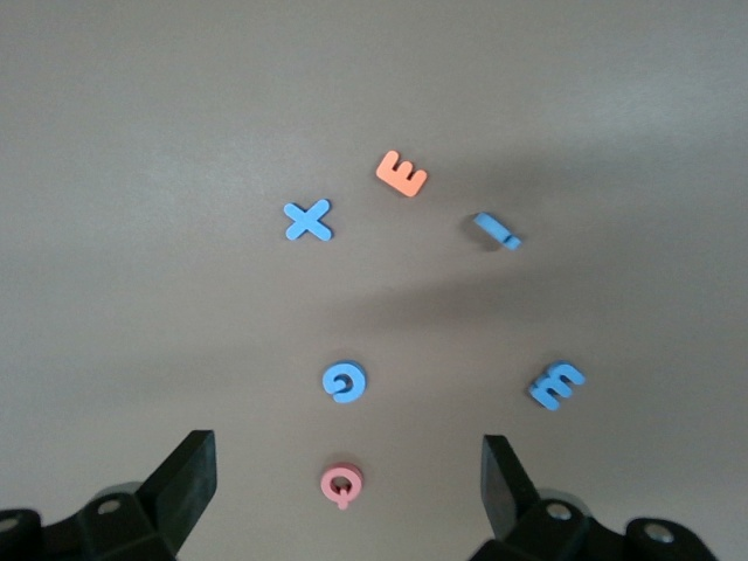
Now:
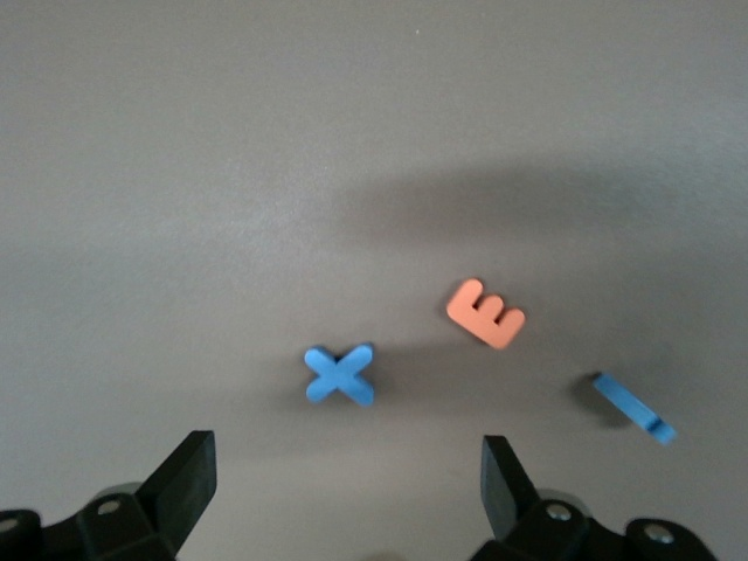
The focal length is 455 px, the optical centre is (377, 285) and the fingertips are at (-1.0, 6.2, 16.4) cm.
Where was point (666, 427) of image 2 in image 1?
[514, 238]
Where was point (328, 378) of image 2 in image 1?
[300, 223]
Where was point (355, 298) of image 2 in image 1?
[316, 168]
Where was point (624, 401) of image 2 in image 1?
[490, 226]
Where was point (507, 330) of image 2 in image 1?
[416, 183]
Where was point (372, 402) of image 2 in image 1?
[330, 238]
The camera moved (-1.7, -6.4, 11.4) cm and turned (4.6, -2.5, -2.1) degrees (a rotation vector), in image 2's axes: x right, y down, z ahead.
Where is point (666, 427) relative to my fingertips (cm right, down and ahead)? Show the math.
Same point in image 1: (514, 238)
Lens distortion: small
With the camera's turn undone = (514, 238) rotated by (-4.6, 2.5, 2.1) degrees = (536, 280)
Parallax in y = 280 - 427 = -147 px
Pixels from centre = 280 - 285 = -5 px
Depth = (focal length * move down - pixels from centre * move ahead) / parallax = (455 * (-6.4) - (-5) * 11.4) / (-147) = (-2912 - (-57)) / (-147) = -2855 / (-147) = 19.4 cm
Right of the camera ≈ 12.5 cm
Down from the camera ≈ 6.1 cm
From the fingertips = (right, down, depth) - fingertips = (12.5, 6.1, 19.4) - (-1.0, 6.2, 16.4) = (13.5, -0.1, 3.0) cm
Would closing now pinch that exact spot? no
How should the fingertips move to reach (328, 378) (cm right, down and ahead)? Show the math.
Same point in image 1: (300, 223)
Lens distortion: small
With the camera's turn undone = (300, 223) rotated by (-4.6, 2.5, 2.1) degrees = (322, 258)
Parallax in y = 258 - 378 = -120 px
Pixels from centre = 258 - 285 = -27 px
Depth = (focal length * move down - pixels from centre * move ahead) / parallax = (455 * (-6.4) - (-27) * 11.4) / (-120) = (-2912 - (-307.8)) / (-120) = -2604.2 / (-120) = 21.7 cm
Right of the camera = (x - centre x) * depth / focal length = (328 - 377) * 21.7 / 455 = -2.3 cm
Down from the camera = (y - centre y) * depth / focal length = (378 - 285) * 21.7 / 455 = 4.4 cm
From the fingertips = (right, down, depth) - fingertips = (-2.3, 4.4, 21.7) - (-1.0, 6.2, 16.4) = (-1.3, -1.8, 5.3) cm
Would closing now pinch that exact spot? no
